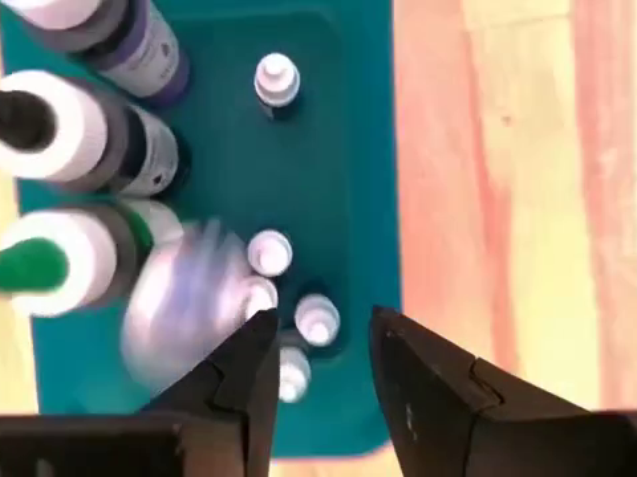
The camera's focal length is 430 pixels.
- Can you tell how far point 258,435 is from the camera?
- It's about 7.1 cm away.
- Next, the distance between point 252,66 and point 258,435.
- 16.6 cm
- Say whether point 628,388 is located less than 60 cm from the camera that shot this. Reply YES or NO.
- YES
